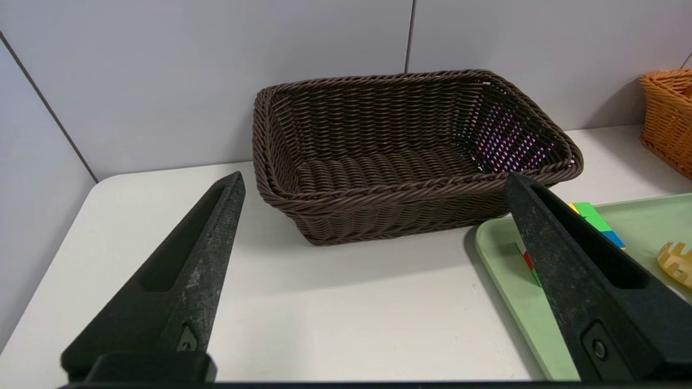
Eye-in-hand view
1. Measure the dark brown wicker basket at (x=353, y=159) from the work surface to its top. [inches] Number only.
4.1
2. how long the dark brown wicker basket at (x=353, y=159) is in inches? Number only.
11.7
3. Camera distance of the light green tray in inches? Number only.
14.9
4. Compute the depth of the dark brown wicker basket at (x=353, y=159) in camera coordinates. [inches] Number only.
18.1
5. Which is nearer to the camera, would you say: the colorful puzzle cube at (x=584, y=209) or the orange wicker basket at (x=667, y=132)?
colorful puzzle cube
